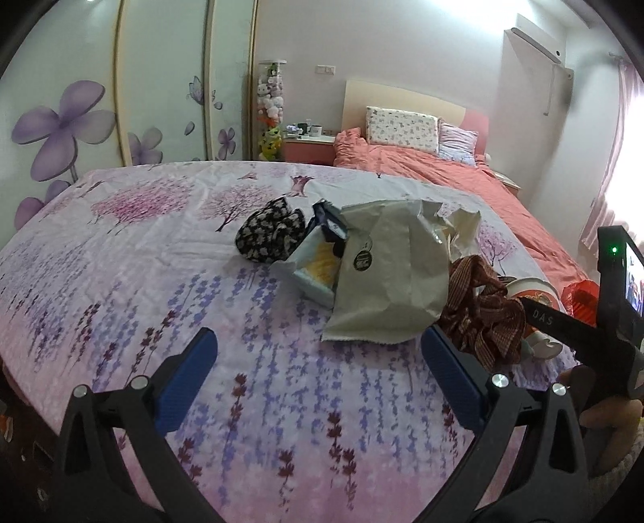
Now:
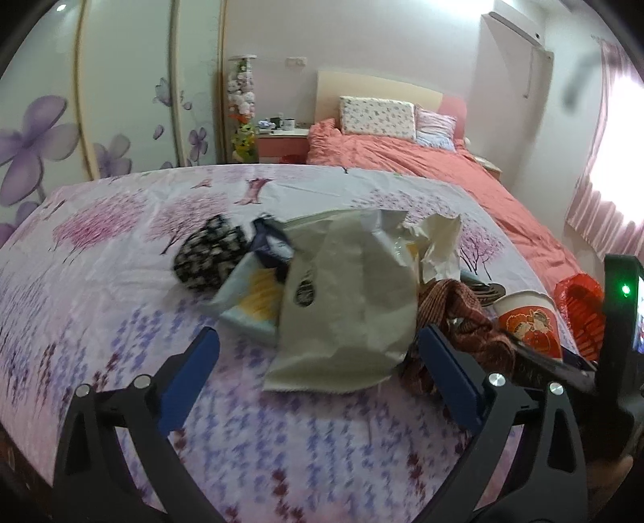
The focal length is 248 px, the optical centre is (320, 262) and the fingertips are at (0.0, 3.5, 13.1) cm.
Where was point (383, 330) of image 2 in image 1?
[424, 291]
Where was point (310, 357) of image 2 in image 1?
[366, 312]
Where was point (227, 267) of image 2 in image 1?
[290, 240]
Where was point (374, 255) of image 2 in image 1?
[417, 234]
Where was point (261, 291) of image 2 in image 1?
[323, 260]
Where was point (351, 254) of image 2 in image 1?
[401, 230]
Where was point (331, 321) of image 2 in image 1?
[384, 281]
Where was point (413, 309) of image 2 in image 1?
[446, 277]
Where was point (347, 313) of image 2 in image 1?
[398, 275]
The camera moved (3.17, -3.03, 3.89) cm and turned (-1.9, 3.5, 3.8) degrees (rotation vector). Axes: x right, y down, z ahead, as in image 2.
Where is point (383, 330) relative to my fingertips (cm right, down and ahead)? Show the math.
Same point in image 1: (424, 291)
Lens distortion: small
Corrected for the turn = (424, 291) rotated by (1.9, -3.5, -3.8) degrees = (408, 276)
Shift in y = 276 − 330 = -54 px
Pixels from centre = 276 − 262 = 14 px
Depth = (focal length × move down − pixels from centre × move ahead) / shift = (248 × (-3.03) − 14 × 3.89) / (-54) = (-751.44 − 54.46) / (-54) = -805.9 / (-54) = 14.9 cm
Right of the camera ≈ 4.0 cm
Down from the camera ≈ 4.3 cm
Offset = (right, down, depth) − fingertips = (4.0, 4.3, 14.9) − (0.0, 3.5, 13.1) = (4.0, 0.8, 1.8) cm
Between the fingers? no
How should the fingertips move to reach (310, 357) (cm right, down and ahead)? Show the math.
Same point in image 1: (366, 312)
Lens distortion: small
Corrected for the turn = (366, 312) rotated by (1.9, -3.5, -3.8) degrees = (353, 300)
Shift in y = 300 − 357 = -57 px
Pixels from centre = 300 − 262 = 38 px
Depth = (focal length × move down − pixels from centre × move ahead) / shift = (248 × (-3.03) − 38 × 3.89) / (-57) = (-751.44 − 147.82) / (-57) = -899.26 / (-57) = 15.8 cm
Right of the camera ≈ -0.6 cm
Down from the camera ≈ 6.4 cm
Offset = (right, down, depth) − fingertips = (-0.6, 6.4, 15.8) − (0.0, 3.5, 13.1) = (-0.6, 2.9, 2.7) cm
Between the fingers? no
